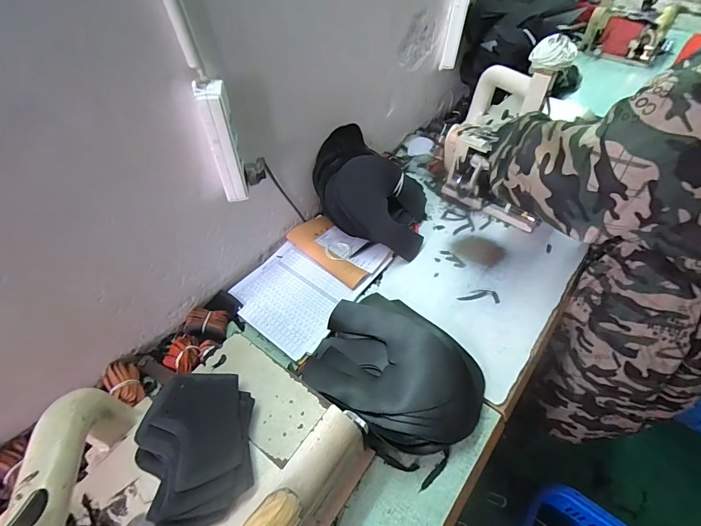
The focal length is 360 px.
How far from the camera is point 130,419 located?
42.6cm

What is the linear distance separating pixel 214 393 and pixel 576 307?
0.699m

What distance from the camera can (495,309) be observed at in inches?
27.04

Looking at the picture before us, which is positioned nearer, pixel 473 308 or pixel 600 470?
pixel 473 308

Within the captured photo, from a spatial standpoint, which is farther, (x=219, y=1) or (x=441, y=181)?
(x=441, y=181)

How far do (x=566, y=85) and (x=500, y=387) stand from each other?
108.7 centimetres

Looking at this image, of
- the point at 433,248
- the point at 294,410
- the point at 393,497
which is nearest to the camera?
the point at 294,410

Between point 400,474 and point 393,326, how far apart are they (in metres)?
0.227

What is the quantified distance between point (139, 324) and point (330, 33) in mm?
611

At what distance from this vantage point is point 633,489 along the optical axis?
114.1cm

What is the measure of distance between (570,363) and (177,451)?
732 mm

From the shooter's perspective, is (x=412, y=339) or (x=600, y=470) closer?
(x=412, y=339)

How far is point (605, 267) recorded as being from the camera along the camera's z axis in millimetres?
666

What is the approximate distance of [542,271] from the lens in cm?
74.0

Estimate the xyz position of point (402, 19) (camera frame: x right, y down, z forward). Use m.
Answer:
(0.109, -0.515, 0.752)

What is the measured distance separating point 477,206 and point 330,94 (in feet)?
1.405

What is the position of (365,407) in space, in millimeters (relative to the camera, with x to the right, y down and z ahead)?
(23, 215, 530)

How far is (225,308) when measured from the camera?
68.3cm

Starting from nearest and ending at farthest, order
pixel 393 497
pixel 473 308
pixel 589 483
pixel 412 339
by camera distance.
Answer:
pixel 393 497 < pixel 412 339 < pixel 473 308 < pixel 589 483

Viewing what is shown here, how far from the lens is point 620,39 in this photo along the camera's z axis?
1.335 meters

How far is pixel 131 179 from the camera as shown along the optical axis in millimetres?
472

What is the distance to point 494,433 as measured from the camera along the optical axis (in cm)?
55.0

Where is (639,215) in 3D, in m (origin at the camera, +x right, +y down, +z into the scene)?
(0.377, -0.062, 0.463)
